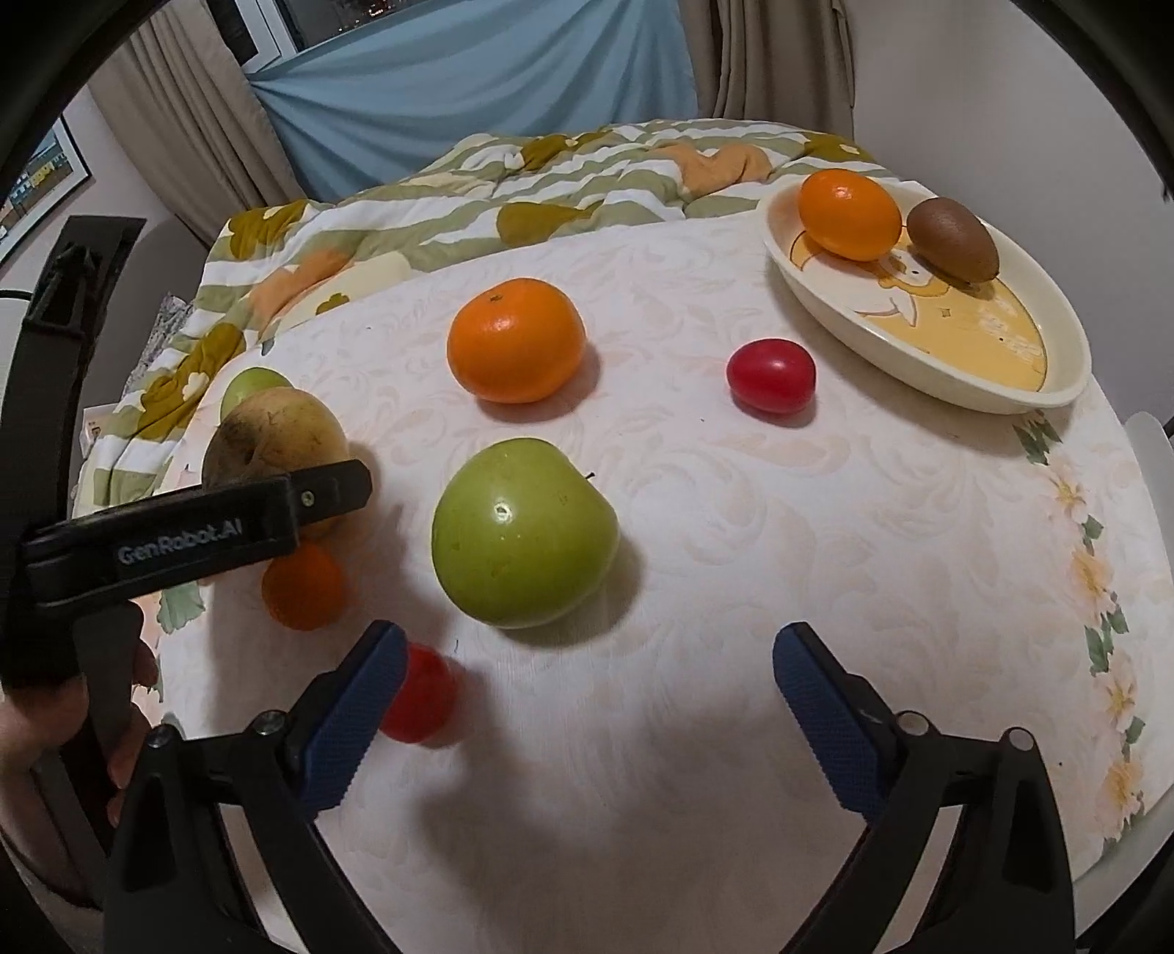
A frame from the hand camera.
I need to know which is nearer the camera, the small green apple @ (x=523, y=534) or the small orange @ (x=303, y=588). small green apple
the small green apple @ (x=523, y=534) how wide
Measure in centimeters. 5.0
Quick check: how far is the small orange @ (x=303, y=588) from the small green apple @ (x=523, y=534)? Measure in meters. 0.099
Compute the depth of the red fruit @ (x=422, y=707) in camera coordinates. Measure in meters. 0.118
